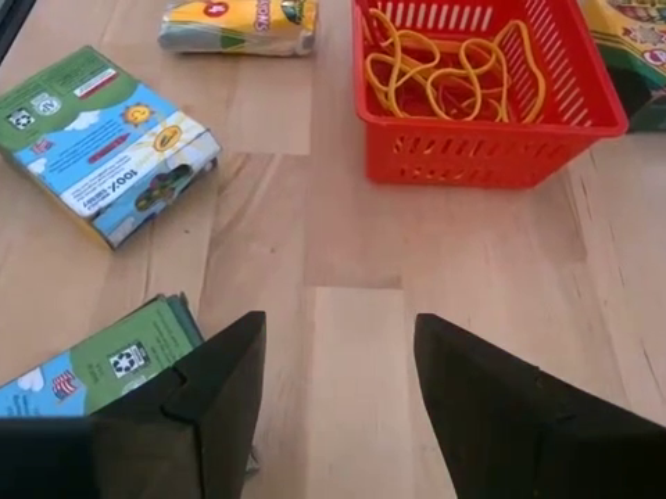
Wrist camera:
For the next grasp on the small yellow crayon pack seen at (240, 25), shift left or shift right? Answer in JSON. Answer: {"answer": "left"}
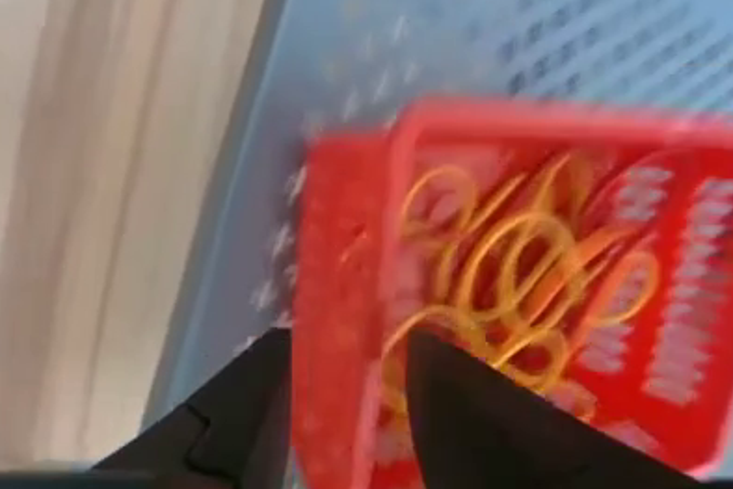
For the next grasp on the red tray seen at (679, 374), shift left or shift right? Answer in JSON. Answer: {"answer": "right"}
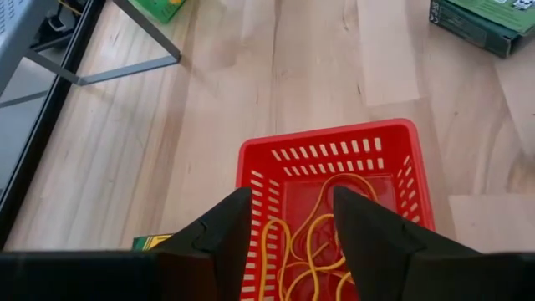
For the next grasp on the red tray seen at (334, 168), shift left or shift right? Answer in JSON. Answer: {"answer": "right"}
